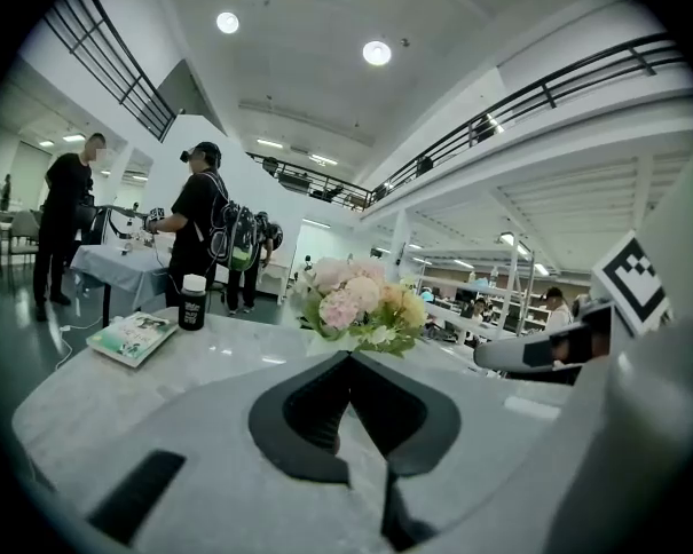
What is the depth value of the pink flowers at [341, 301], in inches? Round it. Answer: The camera is 7 in from the pink flowers at [341, 301].
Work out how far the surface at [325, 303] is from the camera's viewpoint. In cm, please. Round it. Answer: Approximately 19 cm.
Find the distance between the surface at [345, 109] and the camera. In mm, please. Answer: Looks like 3982 mm.
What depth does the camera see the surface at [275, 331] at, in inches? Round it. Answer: About 24 in.
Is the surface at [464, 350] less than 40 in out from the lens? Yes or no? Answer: no
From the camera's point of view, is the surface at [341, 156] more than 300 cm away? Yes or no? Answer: yes
